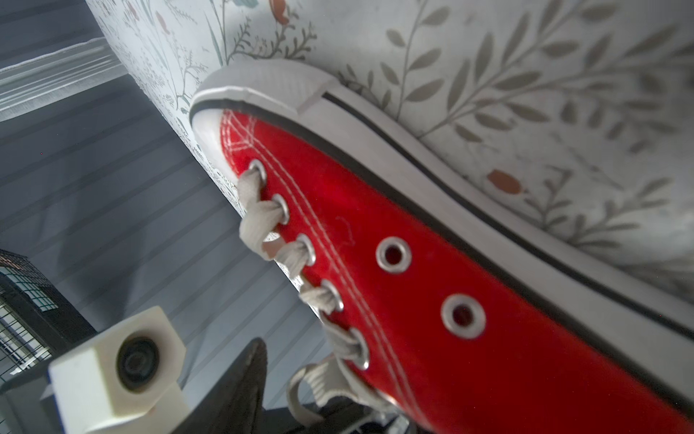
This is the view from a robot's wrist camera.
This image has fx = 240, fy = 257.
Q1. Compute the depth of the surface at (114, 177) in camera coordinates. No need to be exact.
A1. approximately 18 in

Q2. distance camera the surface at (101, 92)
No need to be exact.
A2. approximately 18 in

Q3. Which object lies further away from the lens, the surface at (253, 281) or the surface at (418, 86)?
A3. the surface at (253, 281)

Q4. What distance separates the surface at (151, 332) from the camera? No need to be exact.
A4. approximately 4 in

